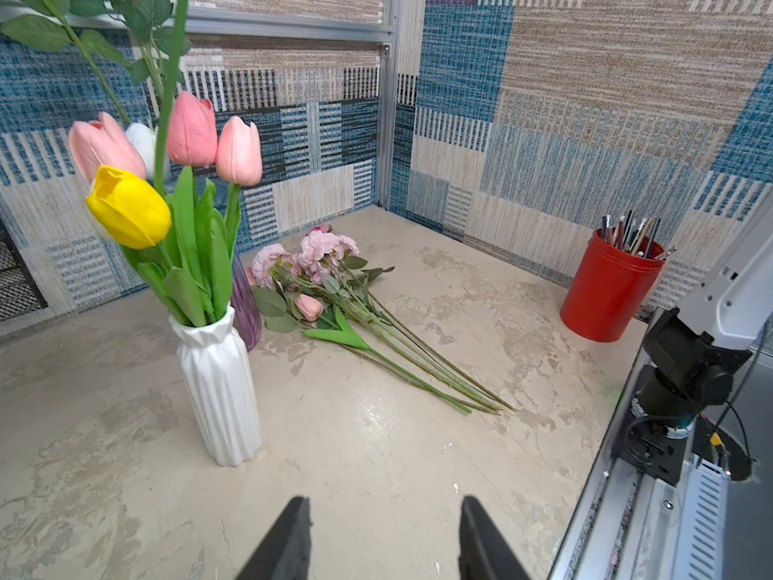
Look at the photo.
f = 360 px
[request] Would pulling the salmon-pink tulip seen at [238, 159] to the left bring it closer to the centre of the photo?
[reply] no
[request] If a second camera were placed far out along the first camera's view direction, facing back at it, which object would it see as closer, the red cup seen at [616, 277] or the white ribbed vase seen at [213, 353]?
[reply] the red cup
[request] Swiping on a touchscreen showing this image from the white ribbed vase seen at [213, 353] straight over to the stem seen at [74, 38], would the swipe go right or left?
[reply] left
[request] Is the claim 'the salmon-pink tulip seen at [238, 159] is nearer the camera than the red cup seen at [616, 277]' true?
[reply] yes
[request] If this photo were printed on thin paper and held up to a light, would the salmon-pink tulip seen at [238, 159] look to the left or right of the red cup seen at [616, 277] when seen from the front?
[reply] left
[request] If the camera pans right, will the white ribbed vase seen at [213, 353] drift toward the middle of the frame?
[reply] no
